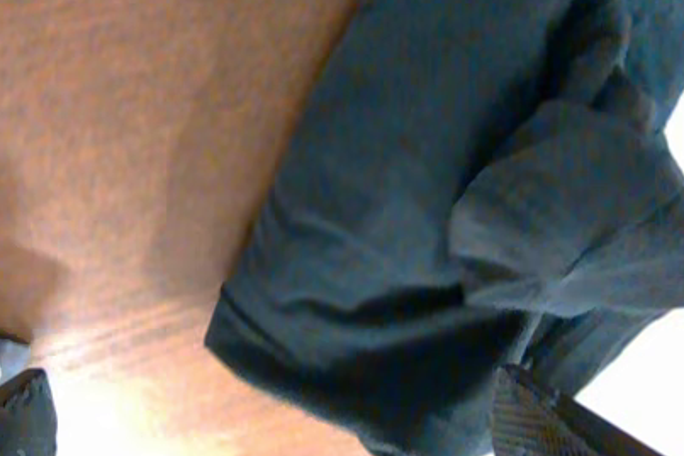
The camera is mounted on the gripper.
the dark cloth at (x=481, y=239) from gripper fingertips (inches) = 4.4
